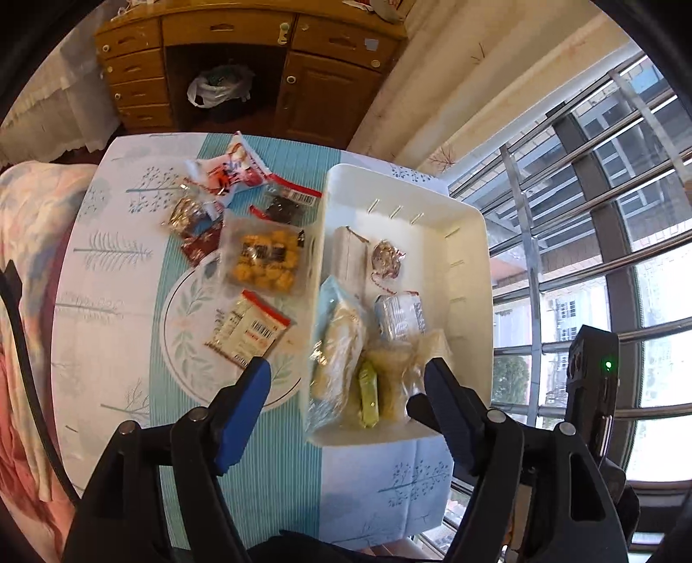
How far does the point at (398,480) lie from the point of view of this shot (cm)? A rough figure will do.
I'd estimate 33 centimeters.
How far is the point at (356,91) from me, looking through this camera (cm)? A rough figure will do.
It's about 77 centimeters away.
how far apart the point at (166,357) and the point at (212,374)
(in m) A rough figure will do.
Around 0.07 meters, point to point.
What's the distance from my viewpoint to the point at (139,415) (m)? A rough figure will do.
That's 0.24 meters.
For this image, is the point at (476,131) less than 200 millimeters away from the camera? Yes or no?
No.
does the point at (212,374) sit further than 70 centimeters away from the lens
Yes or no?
No.
